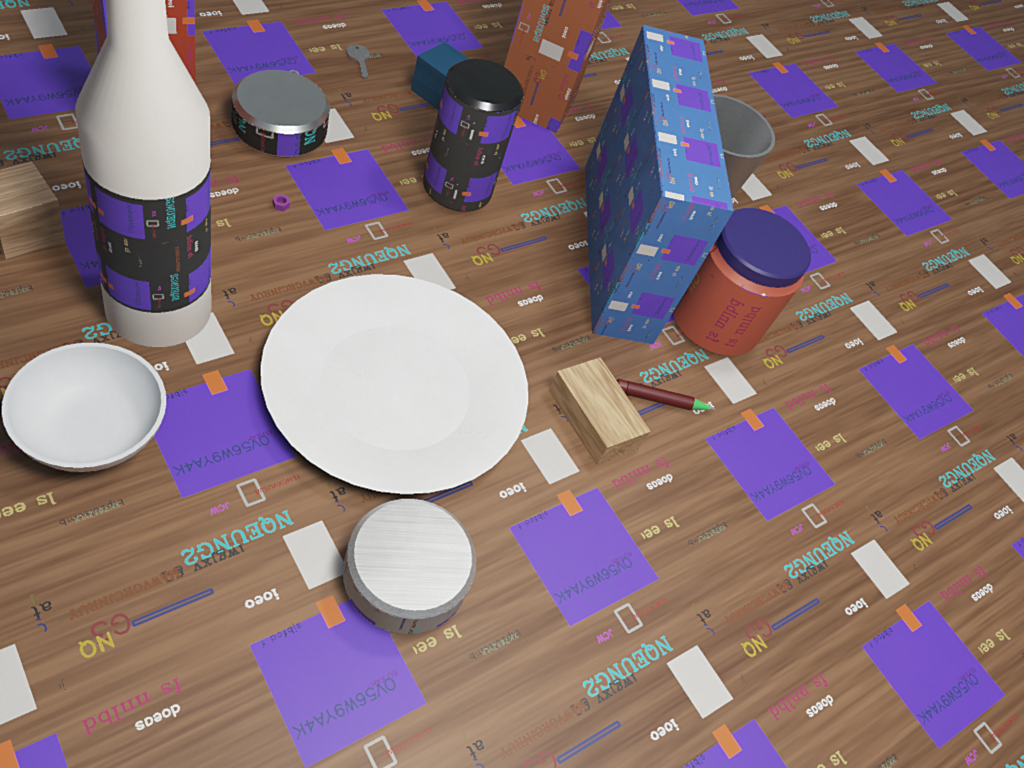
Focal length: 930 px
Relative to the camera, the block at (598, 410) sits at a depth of 72.7cm.
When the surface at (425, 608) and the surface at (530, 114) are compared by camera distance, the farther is the surface at (530, 114).
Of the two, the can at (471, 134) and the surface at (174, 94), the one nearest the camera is the surface at (174, 94).
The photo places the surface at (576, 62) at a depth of 89.1cm.
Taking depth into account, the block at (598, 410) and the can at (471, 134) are 25.6cm apart.
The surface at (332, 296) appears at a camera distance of 74.0cm.
